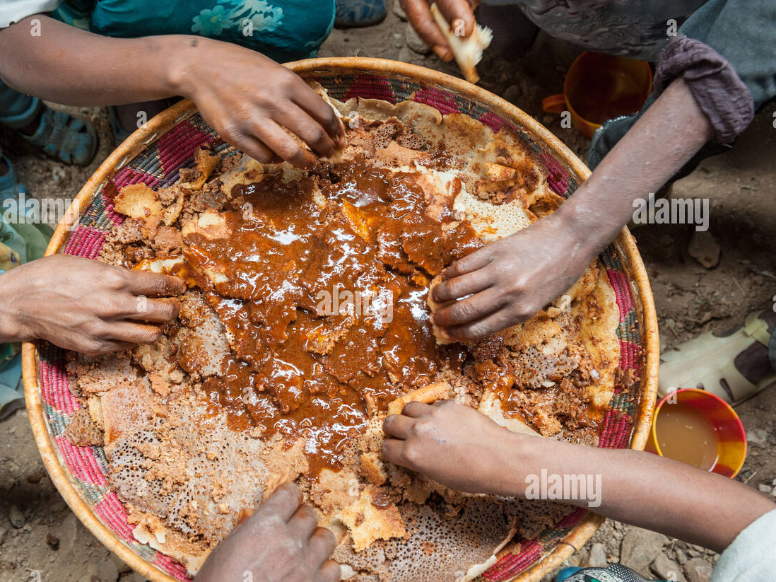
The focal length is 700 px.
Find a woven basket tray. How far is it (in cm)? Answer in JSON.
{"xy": [174, 155], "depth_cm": 57.3}
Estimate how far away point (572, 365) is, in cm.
53.8
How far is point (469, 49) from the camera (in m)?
0.512
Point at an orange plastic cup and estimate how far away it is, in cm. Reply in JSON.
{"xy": [601, 90], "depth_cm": 78.8}
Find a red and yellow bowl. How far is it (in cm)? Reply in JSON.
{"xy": [719, 423], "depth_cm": 67.2}
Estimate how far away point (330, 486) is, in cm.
51.7
